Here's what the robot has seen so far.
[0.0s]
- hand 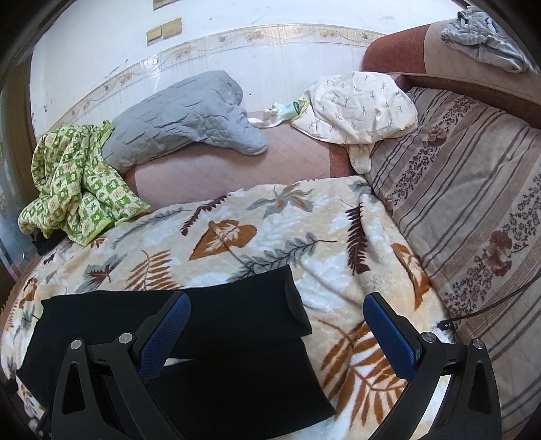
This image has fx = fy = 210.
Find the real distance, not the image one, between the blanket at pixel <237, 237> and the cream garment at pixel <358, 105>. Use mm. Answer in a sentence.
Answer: I'd say 484 mm.
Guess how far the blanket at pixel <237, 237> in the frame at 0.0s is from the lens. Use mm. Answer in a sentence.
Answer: I'd say 428 mm.
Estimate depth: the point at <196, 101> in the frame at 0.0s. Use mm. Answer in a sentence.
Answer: It's roughly 480 mm from the lens.
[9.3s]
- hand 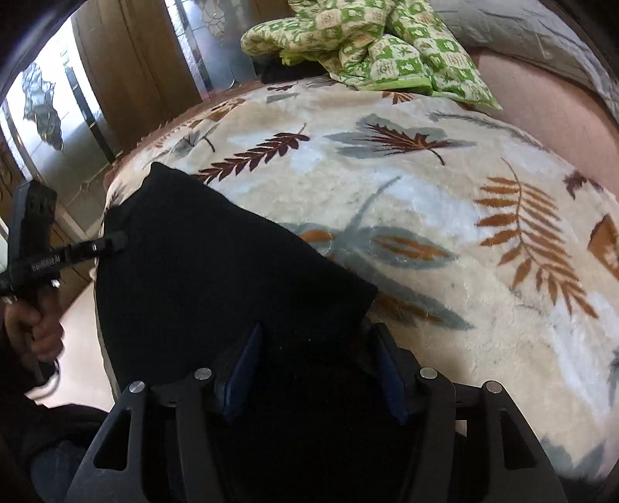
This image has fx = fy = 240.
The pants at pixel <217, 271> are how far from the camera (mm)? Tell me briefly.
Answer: Roughly 121 mm.
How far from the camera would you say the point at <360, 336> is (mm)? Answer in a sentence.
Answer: It's about 117 mm away.
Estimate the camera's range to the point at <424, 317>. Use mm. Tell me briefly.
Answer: Estimated at 127 mm.
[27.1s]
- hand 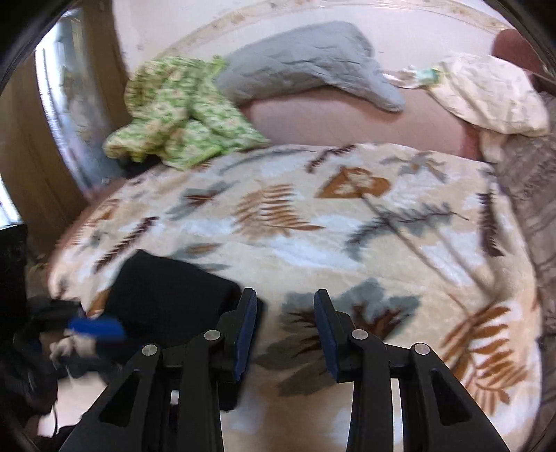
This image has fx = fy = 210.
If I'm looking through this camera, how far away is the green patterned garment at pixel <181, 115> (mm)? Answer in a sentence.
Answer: It's about 539 mm away.
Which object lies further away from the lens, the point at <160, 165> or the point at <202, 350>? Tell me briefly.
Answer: The point at <160, 165>, by depth.
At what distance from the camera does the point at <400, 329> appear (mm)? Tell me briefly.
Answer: Approximately 186 mm.
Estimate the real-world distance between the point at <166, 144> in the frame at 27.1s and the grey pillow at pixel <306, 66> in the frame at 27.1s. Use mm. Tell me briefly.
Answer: Best guess: 518 mm.
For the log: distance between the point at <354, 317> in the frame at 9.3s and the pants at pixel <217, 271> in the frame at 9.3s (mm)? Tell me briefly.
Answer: Close to 76 mm.
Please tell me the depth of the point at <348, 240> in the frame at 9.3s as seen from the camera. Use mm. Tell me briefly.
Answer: About 158 mm from the camera.
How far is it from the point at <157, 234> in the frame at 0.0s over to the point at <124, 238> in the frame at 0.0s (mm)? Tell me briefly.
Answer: 121 mm or so.
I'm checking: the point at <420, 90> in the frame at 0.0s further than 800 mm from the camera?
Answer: No.
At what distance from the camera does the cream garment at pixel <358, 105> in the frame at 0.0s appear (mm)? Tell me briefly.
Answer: Roughly 471 mm from the viewpoint.
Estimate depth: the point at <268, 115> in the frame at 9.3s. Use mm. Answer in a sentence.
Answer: It's about 296 mm away.
